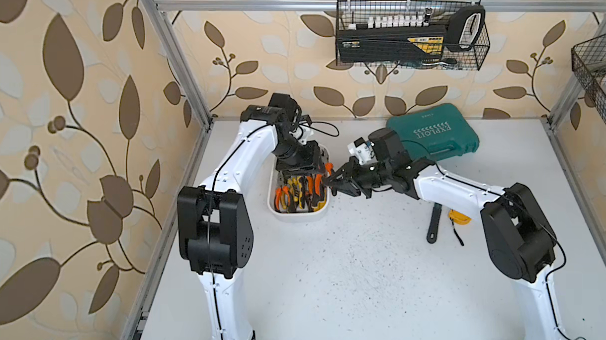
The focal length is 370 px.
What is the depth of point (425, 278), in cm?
89.4
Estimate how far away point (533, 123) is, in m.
1.229
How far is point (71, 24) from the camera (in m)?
0.694
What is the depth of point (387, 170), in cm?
77.5
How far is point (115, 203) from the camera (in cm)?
81.8
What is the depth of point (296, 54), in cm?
106.2
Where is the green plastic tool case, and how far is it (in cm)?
(439, 131), 113.2 cm
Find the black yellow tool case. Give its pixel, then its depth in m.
(357, 45), 0.848 m
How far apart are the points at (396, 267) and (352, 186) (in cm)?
24.4
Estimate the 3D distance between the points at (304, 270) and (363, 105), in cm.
57.3
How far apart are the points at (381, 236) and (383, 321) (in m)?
0.212
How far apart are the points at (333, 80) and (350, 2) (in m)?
0.276
